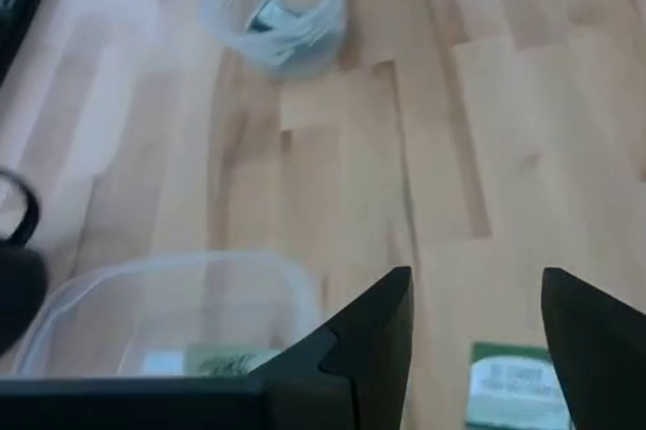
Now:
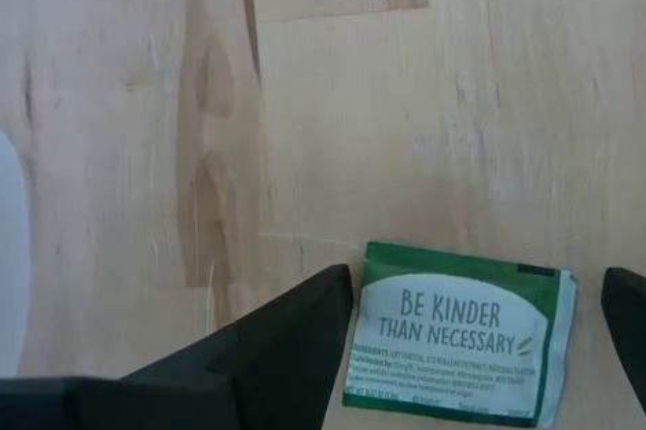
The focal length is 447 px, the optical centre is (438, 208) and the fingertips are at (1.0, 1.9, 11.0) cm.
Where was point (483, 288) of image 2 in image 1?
[532, 361]
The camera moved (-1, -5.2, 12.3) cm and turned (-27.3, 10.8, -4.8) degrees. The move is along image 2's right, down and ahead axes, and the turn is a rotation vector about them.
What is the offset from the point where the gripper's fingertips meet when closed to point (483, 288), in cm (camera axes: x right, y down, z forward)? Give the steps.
Match in image 1: (532, 361)
Lens distortion: small
Without the rotation = (532, 361) rotated by (27.3, -10.8, 4.8) degrees = (439, 144)
Shift in y = 144 - 288 = -144 px
Pixels from centre = 144 - 208 = -64 px
Depth = (focal length · move down - pixels from centre · move ahead) / shift = (447 · (-5.2) - (-64) · 12.3) / (-144) = (-2324.4 - (-787.2)) / (-144) = -1537.2 / (-144) = 10.7 cm
Right of the camera = (x - centre x) · depth / focal length = (483 - 438) · 10.7 / 447 = 1.1 cm
Down from the camera = (y - centre y) · depth / focal length = (288 - 208) · 10.7 / 447 = 1.9 cm
From the fingertips = (right, down, depth) - fingertips = (1.1, 1.9, 10.7) - (1.0, 1.9, 11.0) = (0.1, 0.0, -0.3) cm
Would the fingertips close on that exact spot? yes
